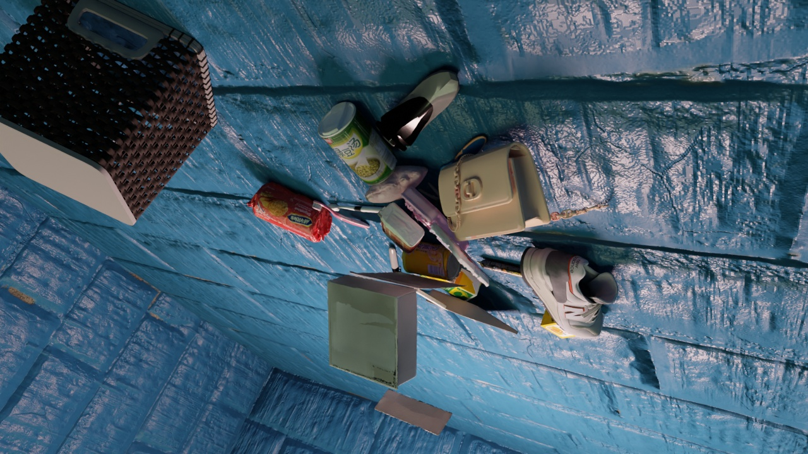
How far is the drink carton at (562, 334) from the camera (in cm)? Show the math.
Opposite edges: (540, 323), (602, 326)
Real span parallel to the image plane ~ 12.2 cm
Span in pixels = sqrt((602 - 540)**2 + (326 - 323)**2) = 62 px
Focal length ~ 580 px
Depth = focal length * real span / span in pixels = 580 * 12.2 / 62 = 114.1 cm
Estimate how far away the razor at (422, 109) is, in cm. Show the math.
Opposite edges: (386, 141), (455, 72)
Real span parallel to the image plane ~ 12.8 cm
Span in pixels = sqrt((455 - 386)**2 + (141 - 72)**2) = 98 px
Depth = focal length * real span / span in pixels = 580 * 12.8 / 98 = 75.8 cm
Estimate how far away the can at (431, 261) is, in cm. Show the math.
Opposite edges: (401, 255), (461, 267)
Real span parallel to the image plane ~ 12.0 cm
Span in pixels = sqrt((461 - 401)**2 + (267 - 255)**2) = 61 px
Depth = focal length * real span / span in pixels = 580 * 12.0 / 61 = 114.1 cm
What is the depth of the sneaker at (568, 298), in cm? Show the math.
Opposite edges: (520, 261), (613, 302)
Real span parallel to the image plane ~ 17.3 cm
Span in pixels = sqrt((613 - 520)**2 + (302 - 261)**2) = 102 px
Depth = focal length * real span / span in pixels = 580 * 17.3 / 102 = 98.4 cm
